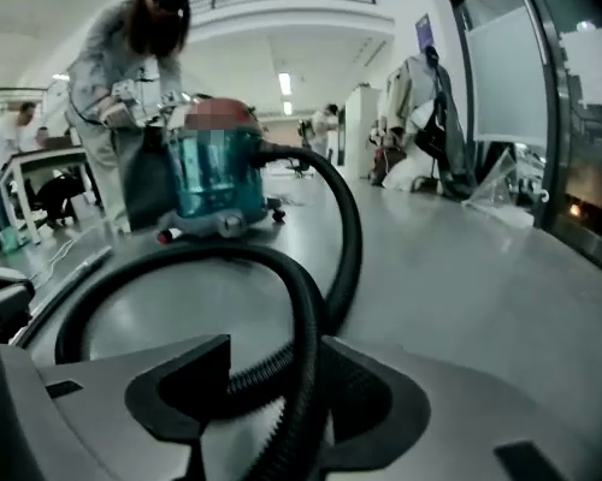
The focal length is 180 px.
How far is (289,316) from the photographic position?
0.899 ft

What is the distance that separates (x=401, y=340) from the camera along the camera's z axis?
8.74 inches

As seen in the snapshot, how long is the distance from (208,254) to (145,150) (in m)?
0.441

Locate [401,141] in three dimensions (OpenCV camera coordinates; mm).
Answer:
(1195, -1150, 1908)

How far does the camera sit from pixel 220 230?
0.427 meters

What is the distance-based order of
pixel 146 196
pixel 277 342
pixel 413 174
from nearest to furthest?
pixel 277 342, pixel 146 196, pixel 413 174

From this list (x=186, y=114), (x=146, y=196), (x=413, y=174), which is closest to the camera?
(x=186, y=114)

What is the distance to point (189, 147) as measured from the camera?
376mm

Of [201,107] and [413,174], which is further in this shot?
[413,174]

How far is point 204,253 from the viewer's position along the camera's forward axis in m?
0.426

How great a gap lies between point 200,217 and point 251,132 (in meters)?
0.265

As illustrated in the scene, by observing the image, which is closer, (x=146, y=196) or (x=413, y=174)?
(x=146, y=196)

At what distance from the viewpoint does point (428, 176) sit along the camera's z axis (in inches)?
63.41

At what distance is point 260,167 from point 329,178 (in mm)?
205

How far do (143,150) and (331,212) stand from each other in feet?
2.606

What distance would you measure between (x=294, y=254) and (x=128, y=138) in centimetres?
65.8

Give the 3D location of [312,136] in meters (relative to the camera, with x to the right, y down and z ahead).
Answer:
(0.250, -1.922, 3.157)

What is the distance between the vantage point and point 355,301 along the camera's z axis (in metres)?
0.302

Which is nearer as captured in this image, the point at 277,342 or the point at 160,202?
the point at 277,342

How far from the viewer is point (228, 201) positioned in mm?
456

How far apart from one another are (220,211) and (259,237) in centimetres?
15.7

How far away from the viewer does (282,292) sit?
327mm

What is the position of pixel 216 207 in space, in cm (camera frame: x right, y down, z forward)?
(-22.3, -9.0, 44.7)
